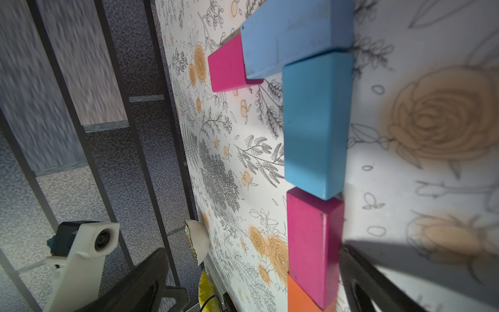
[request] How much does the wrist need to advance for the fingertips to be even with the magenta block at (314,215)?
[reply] 0.8 cm
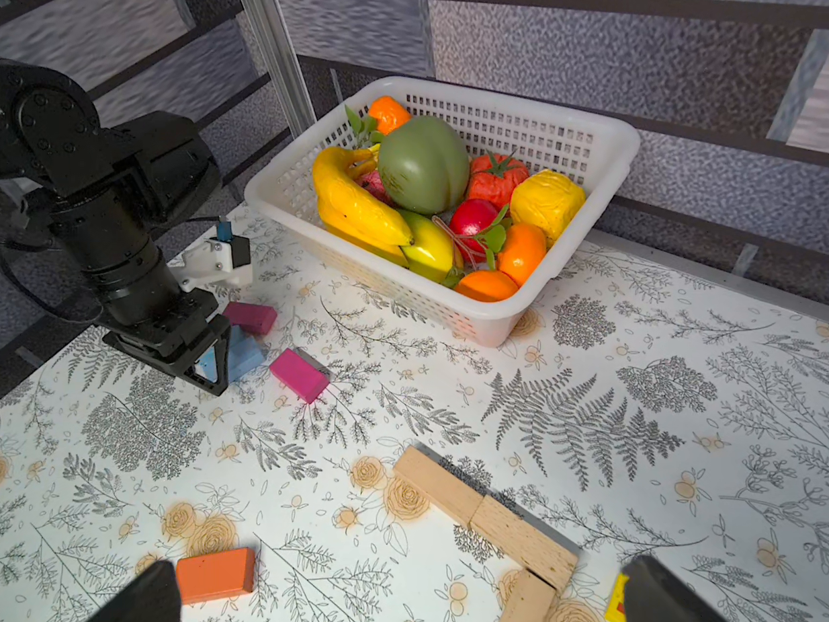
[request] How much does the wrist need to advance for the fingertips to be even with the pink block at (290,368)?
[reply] 33.6 cm
